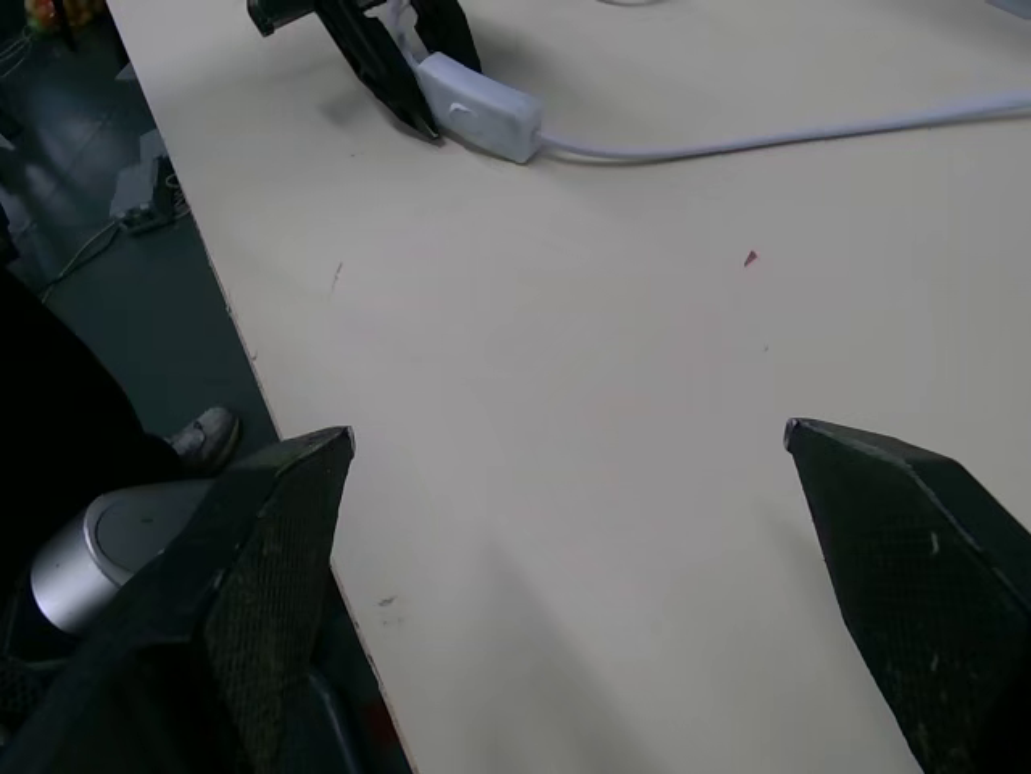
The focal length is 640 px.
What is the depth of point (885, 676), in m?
0.076
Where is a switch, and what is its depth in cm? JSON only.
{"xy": [480, 110], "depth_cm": 25.2}
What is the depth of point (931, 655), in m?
0.068
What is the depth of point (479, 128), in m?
0.260
